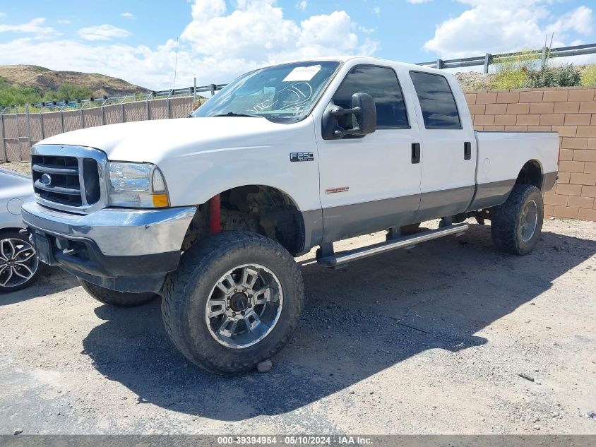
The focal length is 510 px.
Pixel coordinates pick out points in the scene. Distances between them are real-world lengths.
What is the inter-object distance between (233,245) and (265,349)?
2.63 ft

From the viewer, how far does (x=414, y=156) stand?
470 cm

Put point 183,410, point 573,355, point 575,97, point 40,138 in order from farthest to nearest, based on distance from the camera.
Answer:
point 40,138 > point 575,97 > point 573,355 > point 183,410

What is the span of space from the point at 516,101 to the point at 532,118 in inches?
16.5

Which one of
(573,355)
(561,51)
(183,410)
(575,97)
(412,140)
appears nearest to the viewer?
(183,410)

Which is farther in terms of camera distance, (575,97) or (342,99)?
(575,97)

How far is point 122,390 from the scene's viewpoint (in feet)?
11.1

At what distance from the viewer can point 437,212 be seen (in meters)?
5.22

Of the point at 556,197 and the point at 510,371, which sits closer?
the point at 510,371

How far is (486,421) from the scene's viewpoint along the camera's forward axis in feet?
9.69

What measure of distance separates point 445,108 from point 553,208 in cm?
452

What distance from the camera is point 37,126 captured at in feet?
77.3

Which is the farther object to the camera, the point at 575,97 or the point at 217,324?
the point at 575,97

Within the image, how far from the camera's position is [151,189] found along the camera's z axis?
3.08 metres

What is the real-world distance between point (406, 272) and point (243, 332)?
2881mm

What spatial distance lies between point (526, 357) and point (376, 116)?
215 centimetres

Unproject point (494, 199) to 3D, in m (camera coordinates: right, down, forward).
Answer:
(2.35, -0.29, 6.05)

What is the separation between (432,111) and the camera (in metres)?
5.07

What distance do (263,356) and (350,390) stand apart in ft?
2.17

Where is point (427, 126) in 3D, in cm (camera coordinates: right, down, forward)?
(126, -95, 492)

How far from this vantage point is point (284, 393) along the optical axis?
10.8 feet

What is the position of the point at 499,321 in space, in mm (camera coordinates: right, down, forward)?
(1791, 872, 4491)

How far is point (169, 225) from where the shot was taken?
309 centimetres
